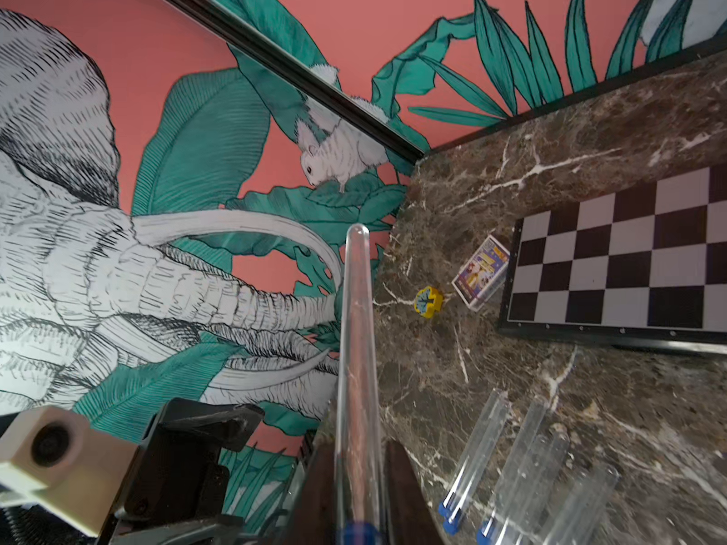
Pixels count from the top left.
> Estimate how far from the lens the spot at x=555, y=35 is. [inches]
15.7
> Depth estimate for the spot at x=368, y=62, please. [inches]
22.5
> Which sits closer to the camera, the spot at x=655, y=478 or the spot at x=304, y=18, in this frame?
spot at x=655, y=478
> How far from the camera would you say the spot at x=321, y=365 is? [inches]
30.4
